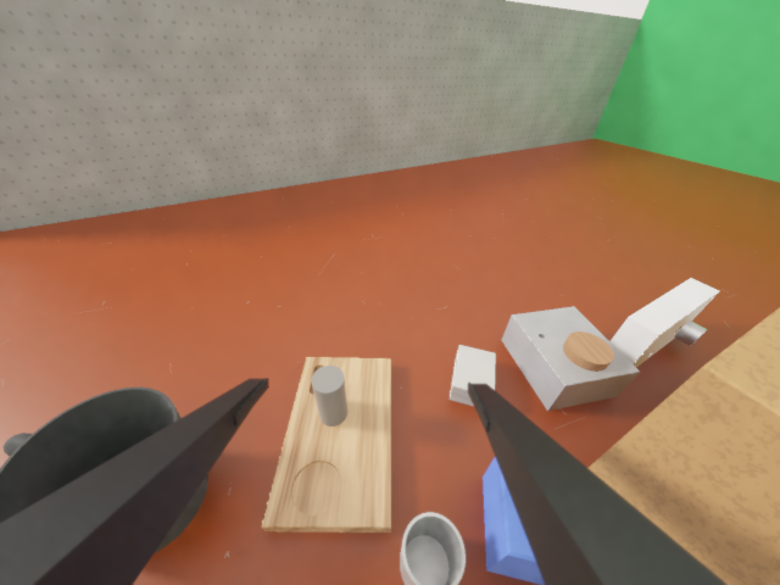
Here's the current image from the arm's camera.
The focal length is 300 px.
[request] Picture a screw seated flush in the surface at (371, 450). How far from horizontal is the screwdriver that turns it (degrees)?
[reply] 90
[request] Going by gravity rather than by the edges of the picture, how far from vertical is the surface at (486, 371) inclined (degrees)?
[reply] 90
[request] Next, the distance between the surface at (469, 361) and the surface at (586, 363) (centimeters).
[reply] 8.6
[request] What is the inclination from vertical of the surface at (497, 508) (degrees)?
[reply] 1
